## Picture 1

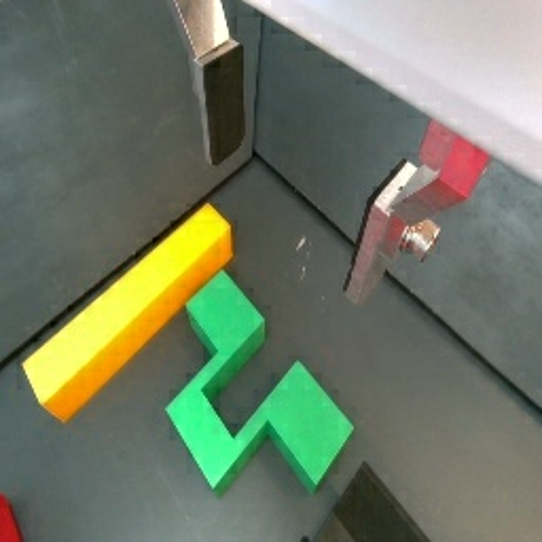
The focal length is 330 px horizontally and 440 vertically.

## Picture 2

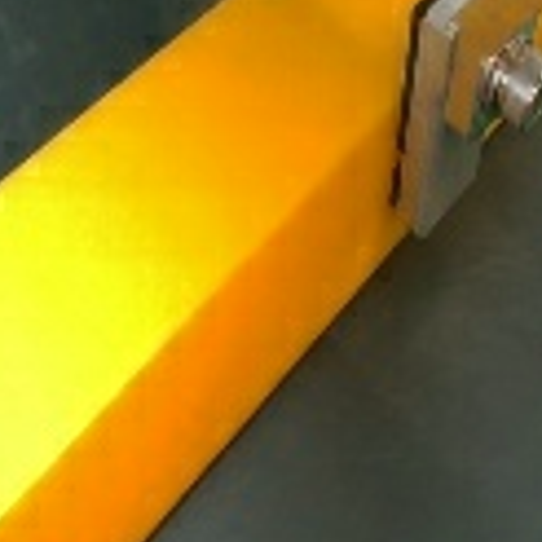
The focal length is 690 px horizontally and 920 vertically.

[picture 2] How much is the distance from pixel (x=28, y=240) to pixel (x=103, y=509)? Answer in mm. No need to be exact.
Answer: 33 millimetres
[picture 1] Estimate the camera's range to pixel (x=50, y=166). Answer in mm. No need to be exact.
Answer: 299 millimetres
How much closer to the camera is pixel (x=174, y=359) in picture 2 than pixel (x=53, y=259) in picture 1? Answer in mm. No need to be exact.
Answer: 220 millimetres
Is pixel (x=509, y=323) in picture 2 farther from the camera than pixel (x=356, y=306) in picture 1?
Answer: No
